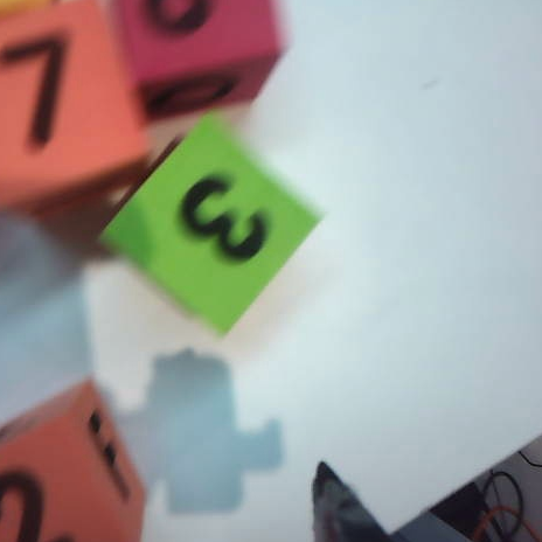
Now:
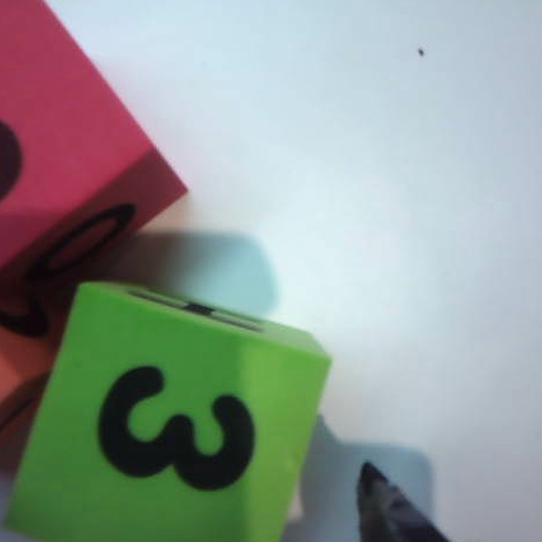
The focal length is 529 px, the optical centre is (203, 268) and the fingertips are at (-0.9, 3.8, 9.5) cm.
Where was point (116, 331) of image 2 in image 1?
[215, 148]
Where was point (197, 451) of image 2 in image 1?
[227, 241]
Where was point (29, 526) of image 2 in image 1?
[117, 242]
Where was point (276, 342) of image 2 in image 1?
[293, 198]
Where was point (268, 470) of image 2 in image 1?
[260, 265]
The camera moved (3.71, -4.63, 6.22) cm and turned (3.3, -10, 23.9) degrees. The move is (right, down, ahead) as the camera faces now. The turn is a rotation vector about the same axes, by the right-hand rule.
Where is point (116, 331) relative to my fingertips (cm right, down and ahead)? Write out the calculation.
In image 1: (215, 148)
Lens distortion: small
Corrected for the turn = (215, 148) rotated by (-3.3, 10, -23.9) degrees = (261, 164)
Shift in y = 164 − 331 = -167 px
Pixels from centre = 164 − 268 = -104 px
Depth = (focal length × move down − pixels from centre × move ahead) / shift = (529 × (-4.63) − (-104) × 6.22) / (-167) = (-2449.27 − (-646.88)) / (-167) = -1802.39 / (-167) = 10.8 cm
Right of the camera = (x − centre x) × depth / focal length = (116 − 203) × 10.8 / 529 = -1.8 cm
Down from the camera = (y − centre y) × depth / focal length = (331 − 268) × 10.8 / 529 = 1.3 cm
Offset = (right, down, depth) − fingertips = (-1.8, 1.3, 10.8) − (-0.9, 3.8, 9.5) = (-0.9, -2.5, 1.3) cm
Between the fingers? no
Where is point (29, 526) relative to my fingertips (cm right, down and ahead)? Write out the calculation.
In image 1: (117, 242)
Lens distortion: small
Corrected for the turn = (117, 242) rotated by (-3.3, 10, -23.9) degrees = (211, 290)
Shift in y = 290 − 526 = -236 px
Pixels from centre = 290 − 268 = 22 px
Depth = (focal length × move down − pixels from centre × move ahead) / shift = (529 × (-4.63) − 22 × 6.22) / (-236) = (-2449.27 − 136.84) / (-236) = -2586.11 / (-236) = 11.0 cm
Right of the camera = (x − centre x) × depth / focal length = (29 − 203) × 11.0 / 529 = -3.6 cm
Down from the camera = (y − centre y) × depth / focal length = (526 − 268) × 11.0 / 529 = 5.4 cm
Offset = (right, down, depth) − fingertips = (-3.6, 5.4, 11.0) − (-0.9, 3.8, 9.5) = (-2.7, 1.6, 1.5) cm
Between the fingers? no
